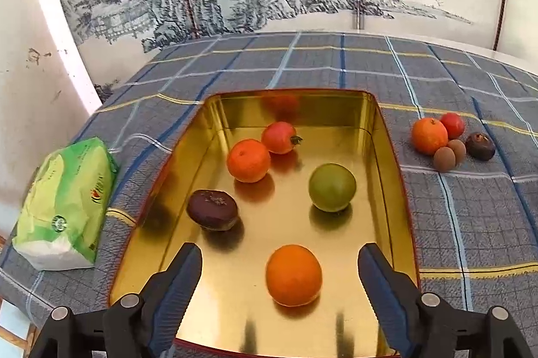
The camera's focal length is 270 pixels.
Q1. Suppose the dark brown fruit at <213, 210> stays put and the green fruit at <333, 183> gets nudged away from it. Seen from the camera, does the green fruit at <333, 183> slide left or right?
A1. right

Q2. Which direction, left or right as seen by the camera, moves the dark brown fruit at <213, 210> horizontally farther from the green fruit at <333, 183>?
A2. left

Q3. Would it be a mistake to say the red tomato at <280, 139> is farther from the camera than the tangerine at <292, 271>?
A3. no

